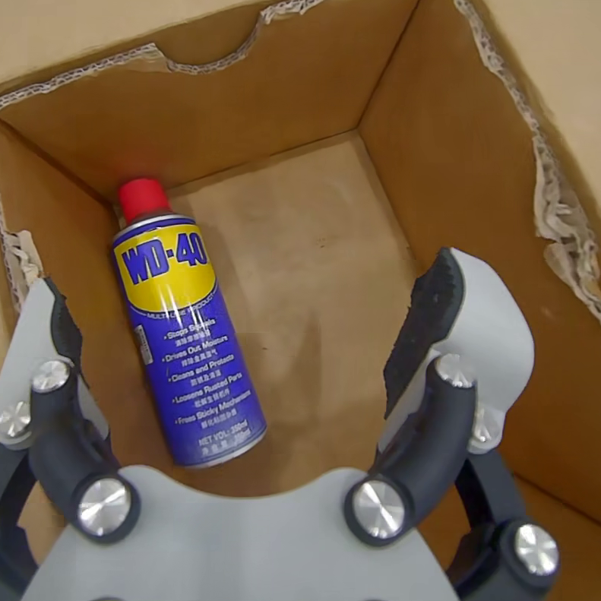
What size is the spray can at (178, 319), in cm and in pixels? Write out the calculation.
Physical span ≈ 19.0 cm
Edges: (132, 181), (226, 461)
Apparent span = √((226 − 132)² + (461 − 181)²) = 295 px
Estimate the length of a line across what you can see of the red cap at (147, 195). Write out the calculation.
Physical span ≈ 3.1 cm
Edges: (121, 205), (163, 190)
Apparent span = √((163 − 121)² + (205 − 190)²) = 45 px
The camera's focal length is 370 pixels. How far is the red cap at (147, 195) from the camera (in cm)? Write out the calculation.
Distance from the camera = focal length × physical span / apparent span = 370 × 3.1 / 45 = 25.5 cm
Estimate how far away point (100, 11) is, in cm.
15.8
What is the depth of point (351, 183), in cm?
29.7
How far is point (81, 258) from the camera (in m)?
0.204
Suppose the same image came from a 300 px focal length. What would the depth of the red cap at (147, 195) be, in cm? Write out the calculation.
Distance from the camera = focal length × physical span / apparent span = 300 × 3.1 / 45 = 20.7 cm
